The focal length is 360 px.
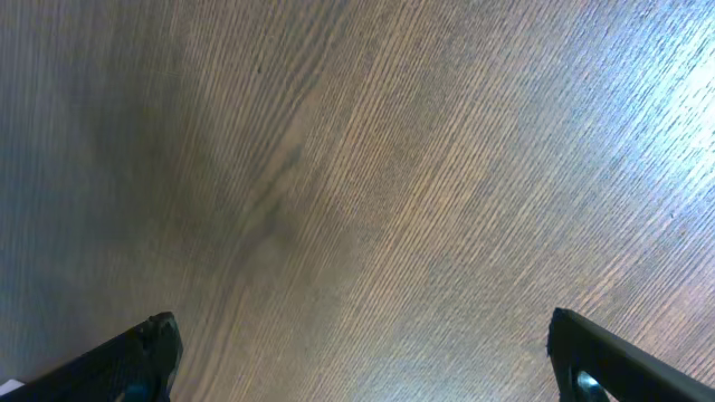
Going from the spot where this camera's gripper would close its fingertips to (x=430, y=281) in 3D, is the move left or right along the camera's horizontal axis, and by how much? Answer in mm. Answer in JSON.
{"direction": "right", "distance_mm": 46}

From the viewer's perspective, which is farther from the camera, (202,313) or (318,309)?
(202,313)

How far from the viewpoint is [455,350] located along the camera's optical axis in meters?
0.225

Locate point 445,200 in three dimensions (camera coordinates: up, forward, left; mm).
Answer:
(0, 200, -50)

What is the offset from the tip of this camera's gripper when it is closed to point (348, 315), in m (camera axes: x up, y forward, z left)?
(-0.041, 0.141, 0.004)

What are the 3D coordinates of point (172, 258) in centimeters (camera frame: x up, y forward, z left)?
(-4.2, 25.5, 12.8)

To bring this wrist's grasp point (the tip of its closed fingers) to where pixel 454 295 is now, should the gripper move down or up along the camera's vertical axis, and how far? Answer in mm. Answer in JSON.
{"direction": "down", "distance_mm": 22}

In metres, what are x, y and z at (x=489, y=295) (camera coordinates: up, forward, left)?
(-0.056, 0.211, -0.079)

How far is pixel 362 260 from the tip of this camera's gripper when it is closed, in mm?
128

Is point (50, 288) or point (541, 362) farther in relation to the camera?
point (50, 288)

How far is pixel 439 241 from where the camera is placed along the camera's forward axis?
0.208 meters

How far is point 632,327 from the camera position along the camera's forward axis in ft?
0.648

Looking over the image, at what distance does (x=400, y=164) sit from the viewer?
7.90 inches

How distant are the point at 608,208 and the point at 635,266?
0.036 meters

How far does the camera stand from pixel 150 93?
0.731 feet

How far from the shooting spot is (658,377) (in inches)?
2.39

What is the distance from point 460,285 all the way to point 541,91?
113 mm

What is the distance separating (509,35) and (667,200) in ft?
0.369

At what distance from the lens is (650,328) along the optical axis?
7.70 inches

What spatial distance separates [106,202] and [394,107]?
0.213 meters

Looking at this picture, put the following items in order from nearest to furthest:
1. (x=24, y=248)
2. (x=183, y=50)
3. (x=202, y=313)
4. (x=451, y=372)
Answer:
(x=183, y=50), (x=451, y=372), (x=202, y=313), (x=24, y=248)

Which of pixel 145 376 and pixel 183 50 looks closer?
pixel 145 376

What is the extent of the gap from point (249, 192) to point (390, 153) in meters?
0.092

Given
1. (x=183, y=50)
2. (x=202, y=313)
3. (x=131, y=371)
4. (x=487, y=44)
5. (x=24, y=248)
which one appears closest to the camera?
(x=131, y=371)

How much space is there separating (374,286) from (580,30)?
171 mm

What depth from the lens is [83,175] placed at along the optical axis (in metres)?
0.253

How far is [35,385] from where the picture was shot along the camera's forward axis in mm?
61
